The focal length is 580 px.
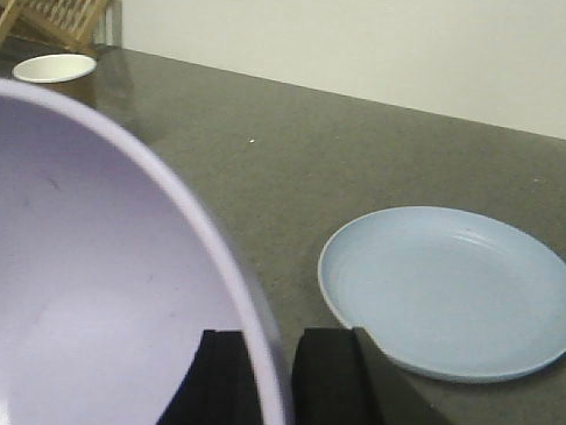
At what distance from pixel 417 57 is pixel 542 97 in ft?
0.612

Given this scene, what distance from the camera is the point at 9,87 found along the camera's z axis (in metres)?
0.108

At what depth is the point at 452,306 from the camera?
0.518m

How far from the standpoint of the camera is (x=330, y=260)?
1.788ft

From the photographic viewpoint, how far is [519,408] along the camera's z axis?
1.415 feet

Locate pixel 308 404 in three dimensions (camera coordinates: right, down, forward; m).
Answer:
(0.004, 0.030, 0.090)

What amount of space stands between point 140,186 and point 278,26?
910 millimetres

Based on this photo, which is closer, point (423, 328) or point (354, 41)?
point (423, 328)

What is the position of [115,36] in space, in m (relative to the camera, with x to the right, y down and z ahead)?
(-0.328, -0.346, 1.144)

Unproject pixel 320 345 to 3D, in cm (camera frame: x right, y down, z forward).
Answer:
(0.7, 2.5, 10.7)

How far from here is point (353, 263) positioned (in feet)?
1.827

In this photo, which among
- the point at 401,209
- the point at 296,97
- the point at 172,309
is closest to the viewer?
the point at 172,309

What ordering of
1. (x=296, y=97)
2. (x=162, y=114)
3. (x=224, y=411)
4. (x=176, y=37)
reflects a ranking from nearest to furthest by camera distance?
1. (x=224, y=411)
2. (x=162, y=114)
3. (x=296, y=97)
4. (x=176, y=37)

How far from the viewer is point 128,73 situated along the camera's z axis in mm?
1020

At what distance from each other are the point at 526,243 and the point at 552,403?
177 millimetres

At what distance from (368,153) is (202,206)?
708 mm

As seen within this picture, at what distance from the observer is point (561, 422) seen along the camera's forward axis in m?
0.422

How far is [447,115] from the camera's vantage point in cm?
89.7

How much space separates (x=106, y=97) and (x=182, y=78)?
0.144 m

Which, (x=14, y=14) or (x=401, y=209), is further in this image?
(x=14, y=14)

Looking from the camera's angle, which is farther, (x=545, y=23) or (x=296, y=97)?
(x=296, y=97)

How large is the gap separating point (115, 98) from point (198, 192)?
335 millimetres

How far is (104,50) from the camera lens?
3.674 ft
